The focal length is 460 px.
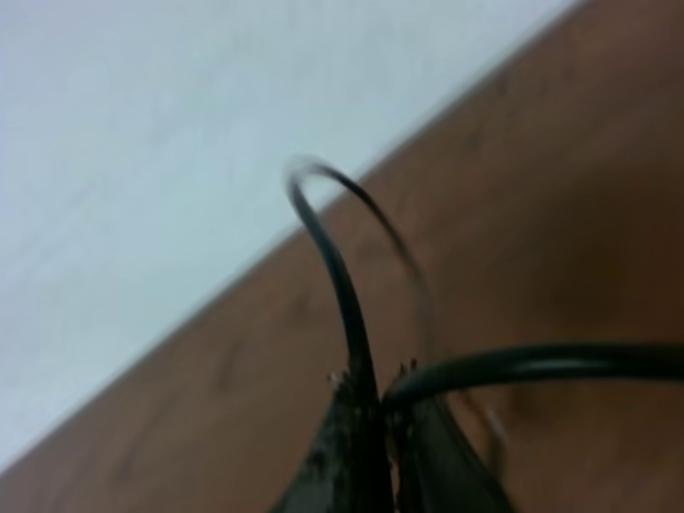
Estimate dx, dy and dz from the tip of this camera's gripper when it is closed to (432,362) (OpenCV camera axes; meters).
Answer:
(0.054, 0.034, 0.202)

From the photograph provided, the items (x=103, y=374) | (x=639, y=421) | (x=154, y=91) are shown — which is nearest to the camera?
(x=639, y=421)

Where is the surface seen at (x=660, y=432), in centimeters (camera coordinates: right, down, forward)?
(15.3, 8.5, 21.2)

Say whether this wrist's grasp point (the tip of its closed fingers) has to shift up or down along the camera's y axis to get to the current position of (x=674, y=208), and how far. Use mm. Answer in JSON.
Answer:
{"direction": "up", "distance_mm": 61}

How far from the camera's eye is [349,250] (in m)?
0.379

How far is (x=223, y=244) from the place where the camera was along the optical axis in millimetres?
418

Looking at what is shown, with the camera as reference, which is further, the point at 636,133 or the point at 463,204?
the point at 463,204

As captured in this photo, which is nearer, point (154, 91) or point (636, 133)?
point (636, 133)

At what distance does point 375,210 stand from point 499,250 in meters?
0.116

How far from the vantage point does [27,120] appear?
11.74 inches

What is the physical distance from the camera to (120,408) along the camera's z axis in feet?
1.524

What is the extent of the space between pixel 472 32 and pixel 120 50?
0.806 ft

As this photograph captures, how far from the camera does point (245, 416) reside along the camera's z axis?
36.7 cm

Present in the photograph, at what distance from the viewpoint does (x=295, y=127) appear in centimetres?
35.9

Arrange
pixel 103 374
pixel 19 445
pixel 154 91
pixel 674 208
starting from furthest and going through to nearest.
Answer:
pixel 19 445
pixel 103 374
pixel 154 91
pixel 674 208

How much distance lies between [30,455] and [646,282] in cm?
61.6

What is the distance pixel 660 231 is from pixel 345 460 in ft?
0.850

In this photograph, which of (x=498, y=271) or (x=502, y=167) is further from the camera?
(x=502, y=167)

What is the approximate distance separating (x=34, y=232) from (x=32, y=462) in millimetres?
309

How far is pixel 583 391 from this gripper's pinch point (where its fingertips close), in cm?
19.4

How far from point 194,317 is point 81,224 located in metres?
0.141

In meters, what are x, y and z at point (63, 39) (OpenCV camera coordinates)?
(-0.160, -0.125, 0.272)

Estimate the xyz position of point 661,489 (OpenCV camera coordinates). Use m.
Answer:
(0.147, 0.107, 0.204)

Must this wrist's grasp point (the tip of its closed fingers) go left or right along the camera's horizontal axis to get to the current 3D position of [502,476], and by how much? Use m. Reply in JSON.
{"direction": "right", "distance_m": 0.082}

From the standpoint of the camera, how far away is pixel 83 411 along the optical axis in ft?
1.642

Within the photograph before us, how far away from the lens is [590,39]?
0.331m

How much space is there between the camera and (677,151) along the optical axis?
26.1cm
